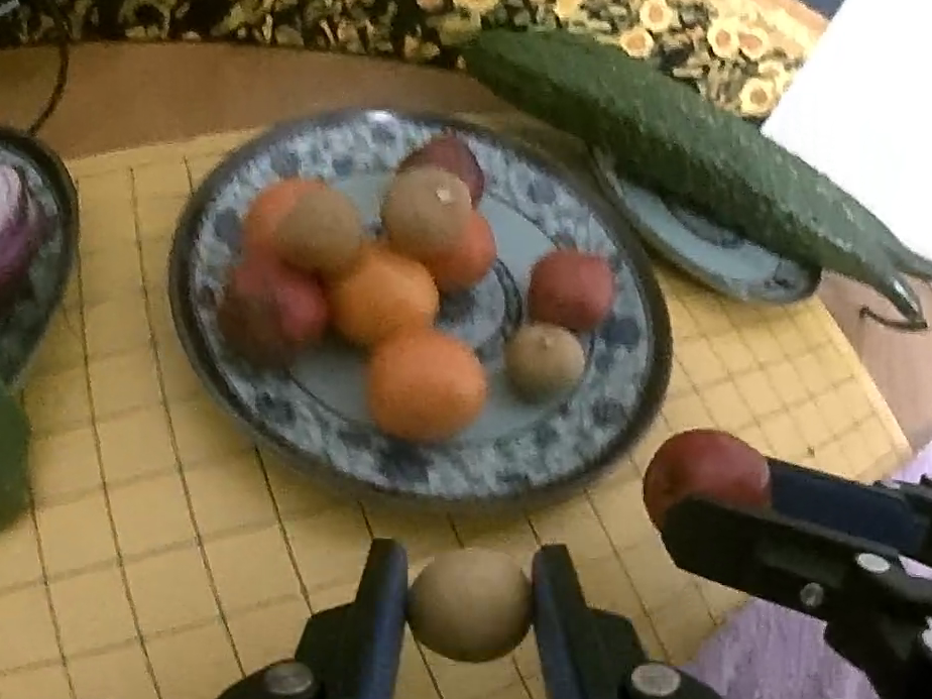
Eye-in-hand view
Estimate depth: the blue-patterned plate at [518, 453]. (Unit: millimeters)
about 187 millimeters
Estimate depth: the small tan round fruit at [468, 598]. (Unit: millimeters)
about 109 millimeters
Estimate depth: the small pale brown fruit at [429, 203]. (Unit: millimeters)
about 164 millimeters
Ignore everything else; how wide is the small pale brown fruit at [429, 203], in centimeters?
about 2.4 centimeters
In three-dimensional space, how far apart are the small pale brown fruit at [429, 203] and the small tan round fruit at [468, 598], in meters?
about 0.106 meters
